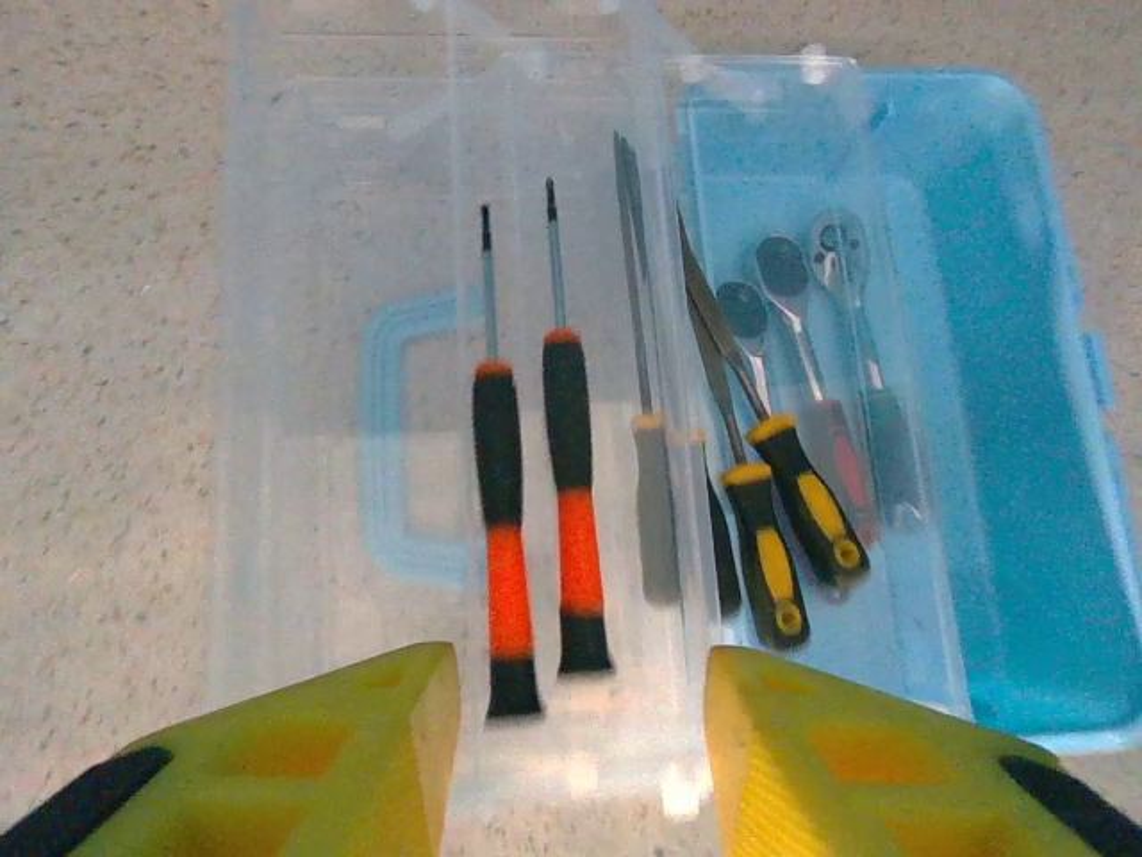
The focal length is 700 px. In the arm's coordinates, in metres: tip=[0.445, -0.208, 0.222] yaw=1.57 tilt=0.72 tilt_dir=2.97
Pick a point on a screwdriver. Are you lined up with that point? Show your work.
Screwdriver: at (493, 384)
Spot straight below the gripper: (534, 640)
Gap right in the picture ≈ -0.012 m
Gap up in the picture ≈ 0.068 m
Picture right, in the arm's axes = (cos(yaw), sin(yaw)) = (cos(1.57), sin(1.57)) = (0.001, 1.000)
Picture up, in the arm's axes = (-sin(yaw), cos(yaw)) = (-1.000, 0.001)
Move = gap right × picture right + gap up × picture up = -0.012 × (0.001, 1.000) + 0.068 × (-1.000, 0.001) = (-0.068, -0.012) m
Goal = tip + move = (0.445, -0.208) + (-0.068, -0.012) = (0.377, -0.220) m
Length of the move = √((-0.068)² + (-0.012)²) = 0.069 m
Lined up (within 0.02 m)? 0.069 ≥ 0.02, so no
